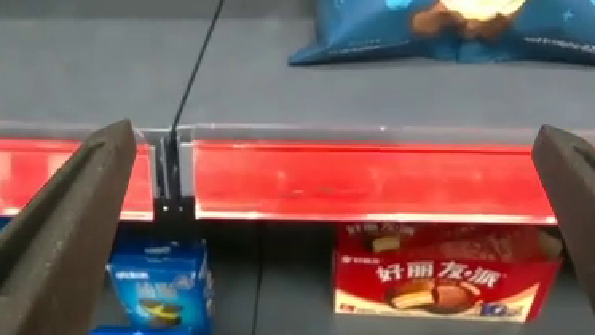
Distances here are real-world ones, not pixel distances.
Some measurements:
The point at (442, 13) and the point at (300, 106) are ten centimetres apart.
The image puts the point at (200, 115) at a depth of twenty-nine centimetres.
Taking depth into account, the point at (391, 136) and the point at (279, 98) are seven centimetres apart.
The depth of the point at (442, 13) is thirty-one centimetres.
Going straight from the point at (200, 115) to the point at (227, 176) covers four centimetres.
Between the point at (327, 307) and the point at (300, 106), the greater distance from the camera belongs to the point at (327, 307).
